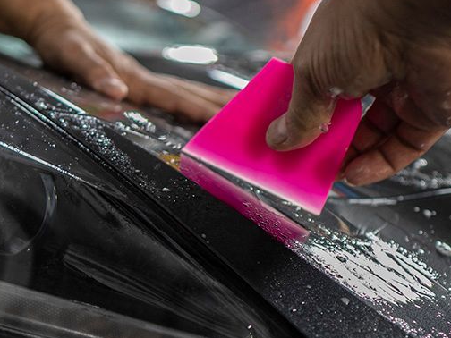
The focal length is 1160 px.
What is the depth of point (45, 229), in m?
0.577
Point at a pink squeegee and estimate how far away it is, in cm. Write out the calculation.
Position in the image: (265, 162)
Edges: (209, 121), (340, 162)
Size in pixels = √((340 - 209)² + (162 - 121)²) = 137 px
Real size ≈ 8.0 cm
Distance = focal length × real size / size in pixels = 1160 × 8.0 / 137 = 67.7 cm
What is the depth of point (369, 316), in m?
0.569
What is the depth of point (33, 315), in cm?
55.4
